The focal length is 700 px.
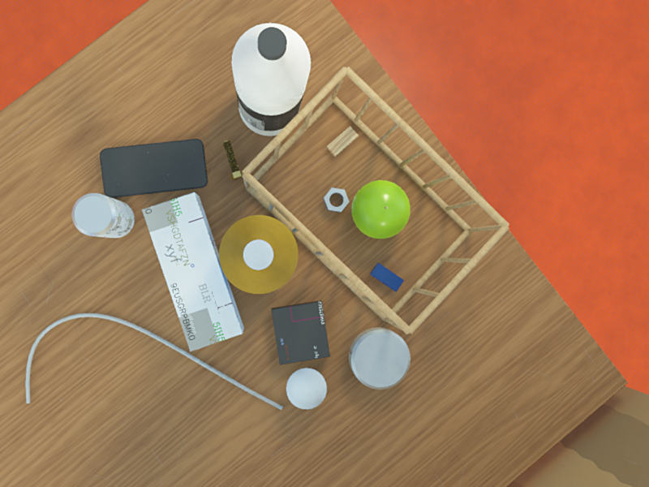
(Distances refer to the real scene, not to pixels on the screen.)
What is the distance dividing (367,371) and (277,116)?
37.7 cm

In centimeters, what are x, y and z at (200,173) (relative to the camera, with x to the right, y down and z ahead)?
(-17.6, -10.0, 99.8)

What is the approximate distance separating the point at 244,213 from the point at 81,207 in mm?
237

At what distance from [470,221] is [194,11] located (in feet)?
1.655

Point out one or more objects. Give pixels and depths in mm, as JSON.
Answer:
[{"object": "block", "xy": [386, 277], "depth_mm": 1013}, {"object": "nut", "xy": [343, 196], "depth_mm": 1006}, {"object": "box", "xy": [300, 332], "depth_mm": 992}, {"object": "bottle", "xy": [270, 76], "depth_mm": 748}]

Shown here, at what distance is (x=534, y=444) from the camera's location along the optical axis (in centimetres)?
104.4

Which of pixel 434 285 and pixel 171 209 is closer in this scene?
pixel 171 209

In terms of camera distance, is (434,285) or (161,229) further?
(434,285)

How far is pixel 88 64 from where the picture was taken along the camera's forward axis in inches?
39.12

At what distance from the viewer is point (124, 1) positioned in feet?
5.322

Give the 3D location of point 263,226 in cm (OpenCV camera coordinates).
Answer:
(-6.6, -1.9, 75.7)

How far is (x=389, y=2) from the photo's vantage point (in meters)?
1.677

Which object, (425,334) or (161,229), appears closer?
(161,229)

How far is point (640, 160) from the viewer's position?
5.669 ft

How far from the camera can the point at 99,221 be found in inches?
33.92

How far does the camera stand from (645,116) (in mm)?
1730

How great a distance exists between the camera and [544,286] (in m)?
1.049

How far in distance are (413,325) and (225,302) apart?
0.254m
